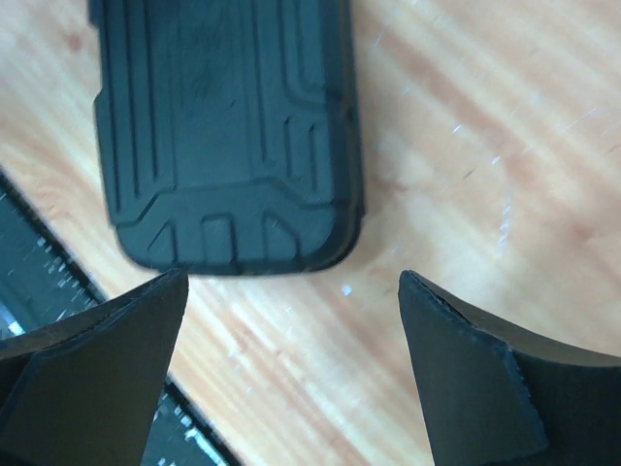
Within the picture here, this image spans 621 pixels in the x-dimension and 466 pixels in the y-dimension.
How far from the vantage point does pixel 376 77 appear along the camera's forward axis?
237 millimetres

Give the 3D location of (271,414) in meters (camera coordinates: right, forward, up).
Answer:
(-0.025, 0.255, -0.124)

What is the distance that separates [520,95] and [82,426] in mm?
254

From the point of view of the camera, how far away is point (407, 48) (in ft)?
0.765

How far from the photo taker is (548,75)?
0.216 metres

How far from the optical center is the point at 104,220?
0.281 meters

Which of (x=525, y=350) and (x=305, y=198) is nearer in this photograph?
(x=525, y=350)

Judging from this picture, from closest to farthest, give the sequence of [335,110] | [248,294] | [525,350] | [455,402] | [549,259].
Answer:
[525,350] → [455,402] → [335,110] → [549,259] → [248,294]

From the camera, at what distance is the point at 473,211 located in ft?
0.741

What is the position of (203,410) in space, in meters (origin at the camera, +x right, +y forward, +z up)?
(-0.074, 0.265, -0.127)

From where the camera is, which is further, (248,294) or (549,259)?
(248,294)

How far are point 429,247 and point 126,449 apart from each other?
0.612ft

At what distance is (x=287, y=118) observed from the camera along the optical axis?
0.181 m

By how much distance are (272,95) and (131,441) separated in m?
0.150

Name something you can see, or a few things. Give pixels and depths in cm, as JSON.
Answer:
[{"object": "case", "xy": [233, 126], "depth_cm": 18.6}]

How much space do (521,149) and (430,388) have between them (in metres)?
0.169

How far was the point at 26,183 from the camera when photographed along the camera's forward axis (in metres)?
0.296

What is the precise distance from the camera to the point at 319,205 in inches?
6.99
